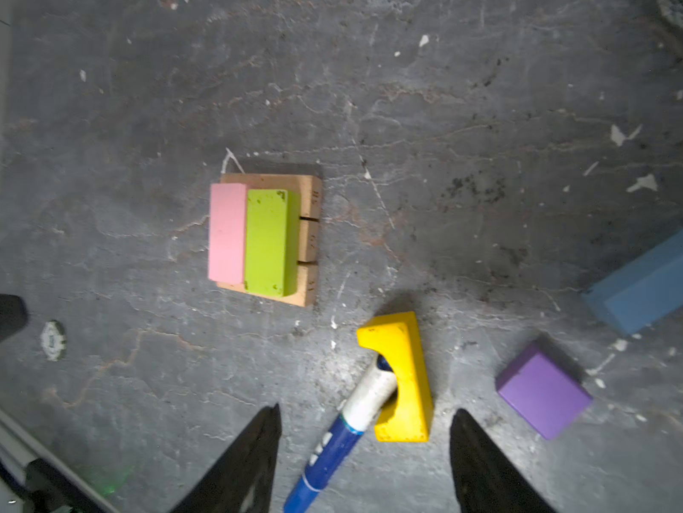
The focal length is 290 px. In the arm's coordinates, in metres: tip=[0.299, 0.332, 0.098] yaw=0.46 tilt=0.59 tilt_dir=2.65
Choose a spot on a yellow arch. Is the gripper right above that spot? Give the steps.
Yellow arch: at (409, 355)
Where the gripper would land: (402, 361)
Error right in the picture ≈ 0.003 m
Error up in the picture ≈ 0.004 m
Picture right, in the arm's axes = (cos(yaw), sin(yaw)) = (cos(0.46), sin(0.46)) = (0.896, 0.444)
Picture up, in the arm's axes = (-sin(yaw), cos(yaw)) = (-0.444, 0.896)
Move = error right × picture right + error up × picture up = 0.003 × (0.896, 0.444) + 0.004 × (-0.444, 0.896) = (0.001, 0.005) m
Goal = tip + move = (0.299, 0.332) + (0.001, 0.005) = (0.300, 0.337) m
Length of the move = √(0.001² + 0.005²) = 0.005 m
Lined up (within 0.02 m)? 0.005 < 0.02, so yes
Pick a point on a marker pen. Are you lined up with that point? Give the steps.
Marker pen: at (327, 453)
Where the gripper would land: (402, 361)
Error right in the picture ≈ -0.050 m
Error up in the picture ≈ -0.062 m
Picture right, in the arm's axes = (cos(yaw), sin(yaw)) = (cos(0.46), sin(0.46)) = (0.896, 0.444)
Picture up, in the arm's axes = (-sin(yaw), cos(yaw)) = (-0.444, 0.896)
Move = error right × picture right + error up × picture up = -0.050 × (0.896, 0.444) + (-0.062) × (-0.444, 0.896) = (-0.017, -0.078) m
Goal = tip + move = (0.299, 0.332) + (-0.017, -0.078) = (0.282, 0.254) m
Length of the move = √((-0.017)² + (-0.078)²) = 0.080 m
Lined up (within 0.02 m)? 0.080 ≥ 0.02, so no
